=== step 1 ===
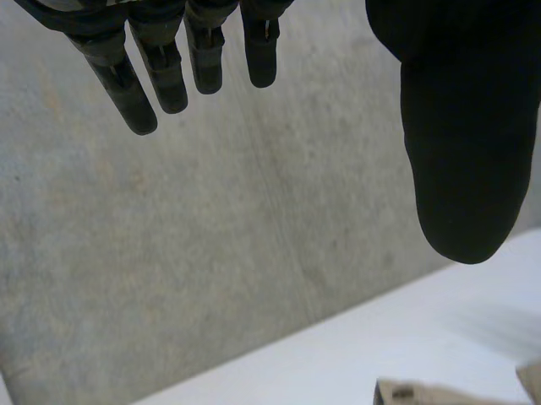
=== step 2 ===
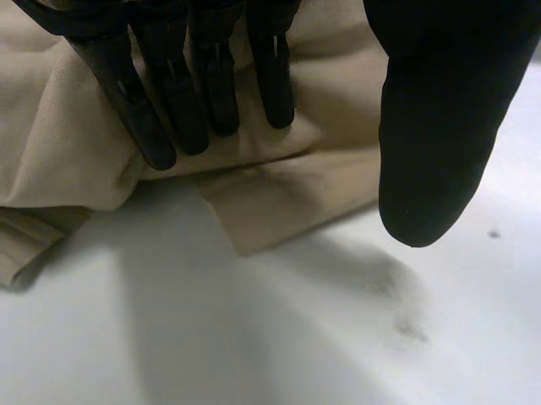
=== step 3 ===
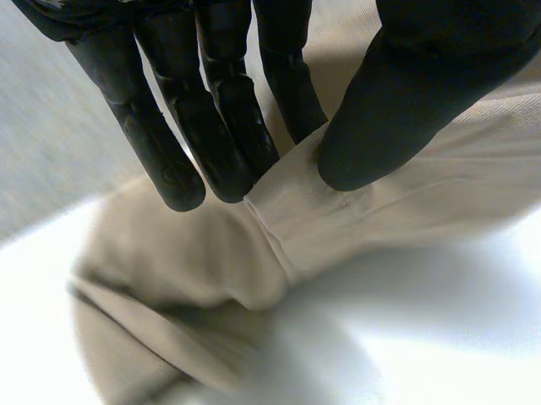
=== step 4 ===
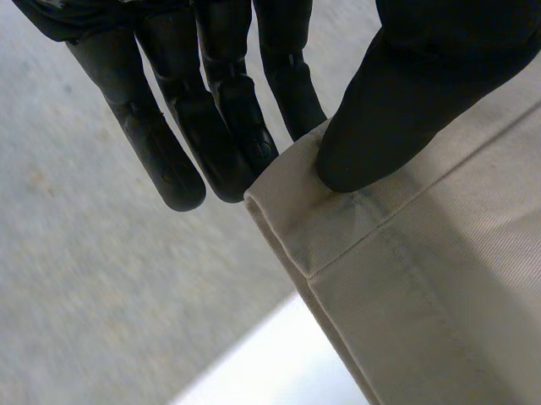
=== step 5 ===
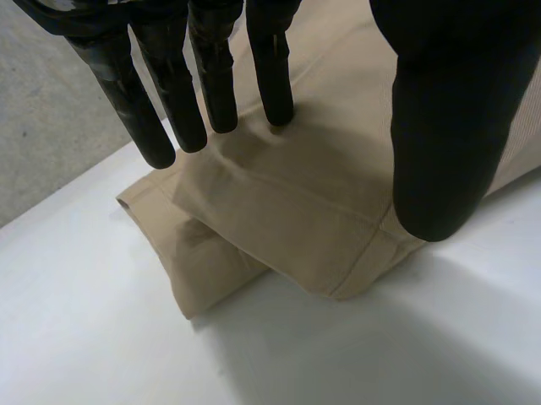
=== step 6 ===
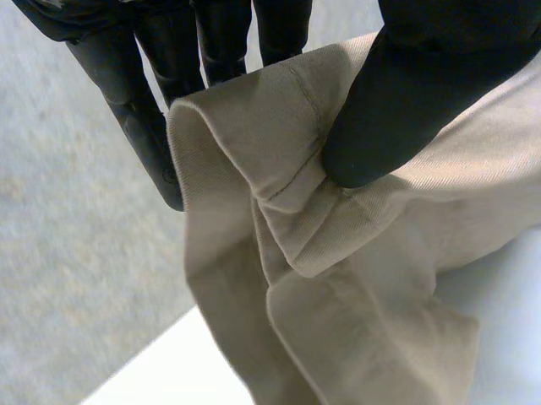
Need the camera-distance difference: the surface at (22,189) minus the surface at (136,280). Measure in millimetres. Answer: -102 millimeters
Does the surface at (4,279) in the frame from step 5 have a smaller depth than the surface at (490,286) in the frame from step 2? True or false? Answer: false
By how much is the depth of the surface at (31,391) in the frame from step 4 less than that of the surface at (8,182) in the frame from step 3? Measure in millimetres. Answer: 73 millimeters
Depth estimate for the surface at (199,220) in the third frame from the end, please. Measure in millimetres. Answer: 553 millimeters
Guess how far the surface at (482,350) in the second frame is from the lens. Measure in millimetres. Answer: 179 millimeters
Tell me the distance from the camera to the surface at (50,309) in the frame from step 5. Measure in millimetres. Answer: 230 millimeters
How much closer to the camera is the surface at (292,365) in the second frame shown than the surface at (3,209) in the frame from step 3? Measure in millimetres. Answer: 379 millimeters
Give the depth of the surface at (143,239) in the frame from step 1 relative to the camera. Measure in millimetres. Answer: 643 millimeters
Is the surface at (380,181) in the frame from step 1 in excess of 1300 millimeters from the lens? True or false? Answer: false
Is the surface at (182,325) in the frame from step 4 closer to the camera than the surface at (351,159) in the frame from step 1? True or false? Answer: true
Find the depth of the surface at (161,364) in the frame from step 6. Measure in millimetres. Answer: 615 millimeters
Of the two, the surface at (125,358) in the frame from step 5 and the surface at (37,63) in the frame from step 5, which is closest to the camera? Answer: the surface at (125,358) in the frame from step 5
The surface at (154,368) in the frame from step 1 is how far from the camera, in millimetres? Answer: 644 millimeters
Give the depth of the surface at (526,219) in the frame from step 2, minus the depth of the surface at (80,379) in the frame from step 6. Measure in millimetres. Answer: -435 millimeters
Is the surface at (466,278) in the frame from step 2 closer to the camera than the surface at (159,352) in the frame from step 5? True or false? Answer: false
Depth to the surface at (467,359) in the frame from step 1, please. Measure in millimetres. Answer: 484 millimeters
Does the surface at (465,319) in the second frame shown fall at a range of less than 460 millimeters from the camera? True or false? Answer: true
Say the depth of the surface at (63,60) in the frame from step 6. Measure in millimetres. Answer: 607 millimeters
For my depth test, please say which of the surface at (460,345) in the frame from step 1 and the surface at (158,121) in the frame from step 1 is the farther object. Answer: the surface at (158,121) in the frame from step 1
